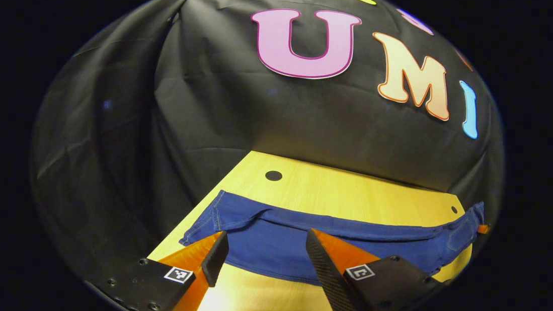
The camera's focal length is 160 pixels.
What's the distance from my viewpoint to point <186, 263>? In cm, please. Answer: 6.7 cm
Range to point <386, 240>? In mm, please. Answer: 213 mm
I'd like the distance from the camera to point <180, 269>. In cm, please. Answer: 5.4 cm
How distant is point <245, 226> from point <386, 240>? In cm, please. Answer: 27.3 cm
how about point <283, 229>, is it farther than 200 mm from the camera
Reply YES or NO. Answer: YES
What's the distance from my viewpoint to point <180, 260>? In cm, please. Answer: 6.9 cm
